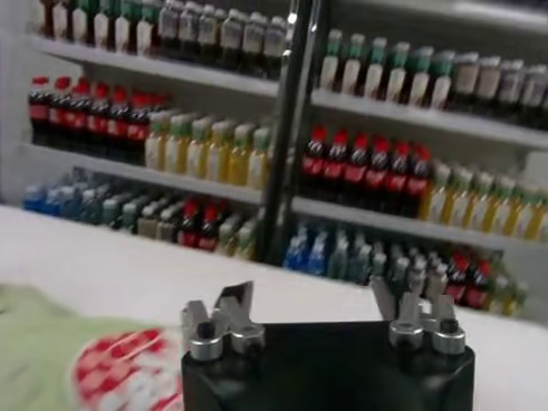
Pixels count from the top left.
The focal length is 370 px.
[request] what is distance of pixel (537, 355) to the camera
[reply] approx. 42.5 cm
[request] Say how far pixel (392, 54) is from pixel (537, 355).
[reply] approx. 97.0 cm
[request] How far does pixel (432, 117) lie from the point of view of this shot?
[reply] approx. 110.5 cm
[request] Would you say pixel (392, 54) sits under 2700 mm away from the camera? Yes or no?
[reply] yes
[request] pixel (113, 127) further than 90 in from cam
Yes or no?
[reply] no
